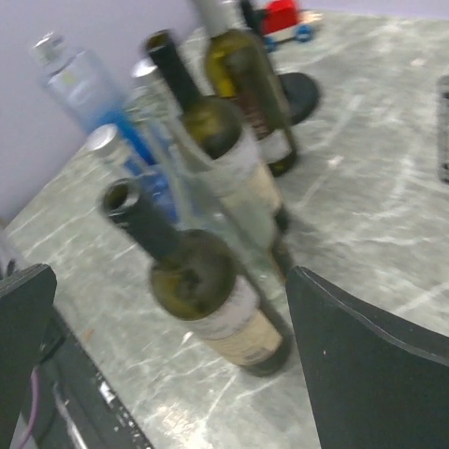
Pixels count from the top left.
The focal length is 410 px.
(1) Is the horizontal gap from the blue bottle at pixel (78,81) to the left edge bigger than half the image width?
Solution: no
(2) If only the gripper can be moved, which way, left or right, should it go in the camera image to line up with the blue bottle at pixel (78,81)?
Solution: left
